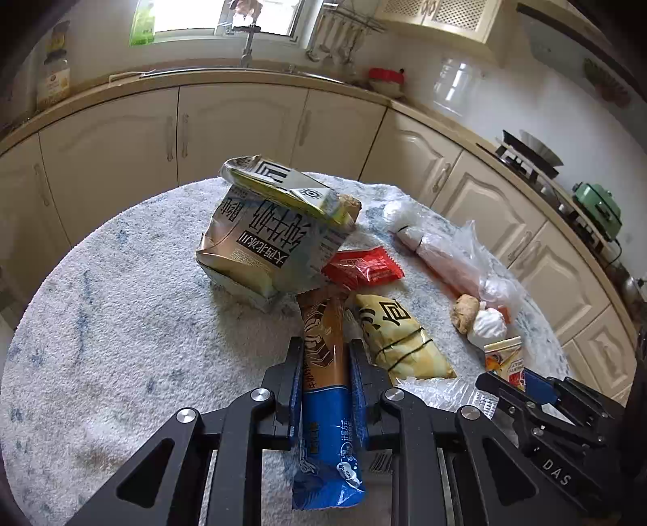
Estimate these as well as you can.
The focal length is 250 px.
camera-to-crushed milk carton seen at x=263, y=247 distance (centimeters): 13.3
Distance (the red wrapper seen at x=364, y=266, the long brown-and-blue snack wrapper seen at x=325, y=388) (centimeters): 10.9
camera-to-red wrapper seen at x=364, y=266 distance (centimeters): 18.9
est. distance the yellow pouch seen at x=400, y=340 to the crushed milk carton seen at x=263, y=247 (centimeters): 9.3
farther target (the spot at pixel x=477, y=329, the long brown-and-blue snack wrapper seen at x=325, y=388): spot at pixel x=477, y=329
distance camera to the yellow pouch seen at x=400, y=340 (centimeters): 14.0
